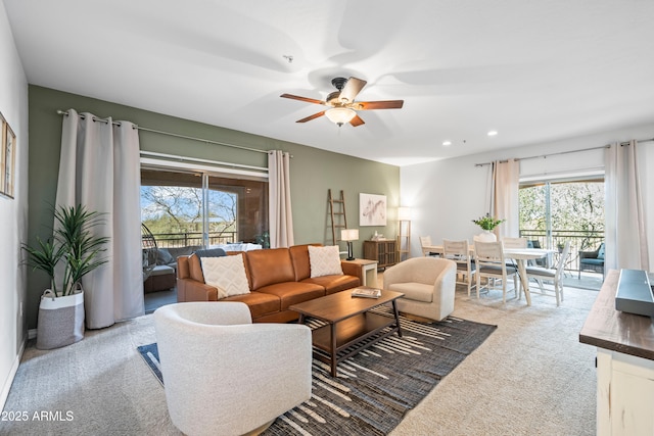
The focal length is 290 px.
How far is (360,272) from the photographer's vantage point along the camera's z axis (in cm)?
418

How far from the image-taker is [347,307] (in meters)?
2.61

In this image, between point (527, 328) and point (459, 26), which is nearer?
point (459, 26)

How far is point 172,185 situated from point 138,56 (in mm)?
1908

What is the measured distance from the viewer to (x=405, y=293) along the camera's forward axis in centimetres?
348

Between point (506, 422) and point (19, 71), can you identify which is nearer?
point (506, 422)

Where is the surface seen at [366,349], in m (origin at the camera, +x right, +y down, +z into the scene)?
(0.37, 1.24, 2.69)

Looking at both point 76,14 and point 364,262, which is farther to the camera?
point 364,262

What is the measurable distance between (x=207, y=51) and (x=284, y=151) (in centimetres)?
282

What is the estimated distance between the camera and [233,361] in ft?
4.79

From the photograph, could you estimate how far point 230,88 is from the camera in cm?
322

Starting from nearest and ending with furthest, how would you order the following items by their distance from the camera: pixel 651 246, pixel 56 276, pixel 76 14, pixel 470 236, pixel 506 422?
pixel 506 422 → pixel 76 14 → pixel 56 276 → pixel 651 246 → pixel 470 236

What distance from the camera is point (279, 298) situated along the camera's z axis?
3.16 metres

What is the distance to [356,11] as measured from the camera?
203cm

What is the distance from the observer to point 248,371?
59.4 inches

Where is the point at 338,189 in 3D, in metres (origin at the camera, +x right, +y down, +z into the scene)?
(0.26, -0.63, 6.26)

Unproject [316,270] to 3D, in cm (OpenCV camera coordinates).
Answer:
(-15, 74, 407)

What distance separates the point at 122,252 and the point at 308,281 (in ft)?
7.71

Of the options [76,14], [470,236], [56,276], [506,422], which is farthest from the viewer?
[470,236]

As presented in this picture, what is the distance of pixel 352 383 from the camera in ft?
7.07

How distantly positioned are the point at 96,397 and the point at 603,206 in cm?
736

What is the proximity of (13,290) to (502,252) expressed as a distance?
5.42m

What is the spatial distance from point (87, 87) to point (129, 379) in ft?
10.1
